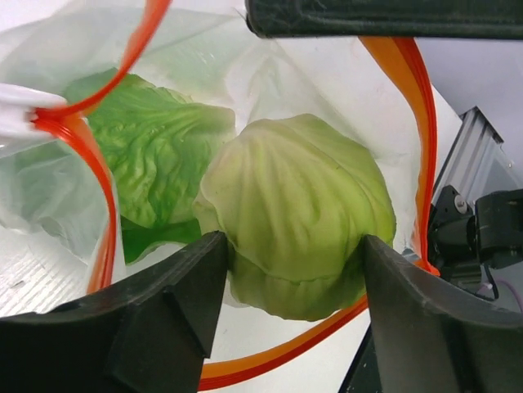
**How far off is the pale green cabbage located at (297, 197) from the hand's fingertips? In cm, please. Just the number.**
2.7

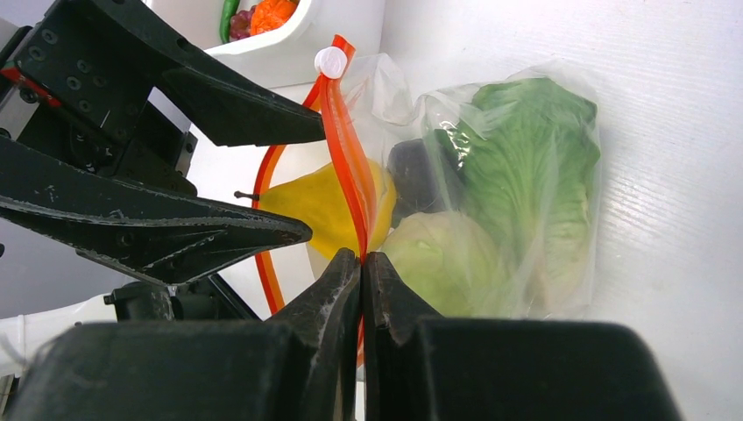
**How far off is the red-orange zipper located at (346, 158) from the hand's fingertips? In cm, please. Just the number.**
3.8

